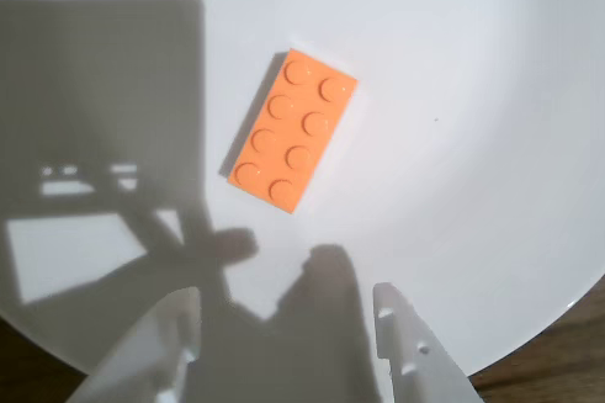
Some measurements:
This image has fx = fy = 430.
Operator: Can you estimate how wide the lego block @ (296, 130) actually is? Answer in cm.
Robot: 1.9 cm
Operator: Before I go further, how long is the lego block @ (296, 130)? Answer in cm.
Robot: 3.7 cm
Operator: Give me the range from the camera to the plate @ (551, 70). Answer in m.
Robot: 0.108 m
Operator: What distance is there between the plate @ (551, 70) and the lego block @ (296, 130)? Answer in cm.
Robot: 6.6 cm
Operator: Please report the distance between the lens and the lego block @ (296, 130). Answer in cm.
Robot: 10.7 cm
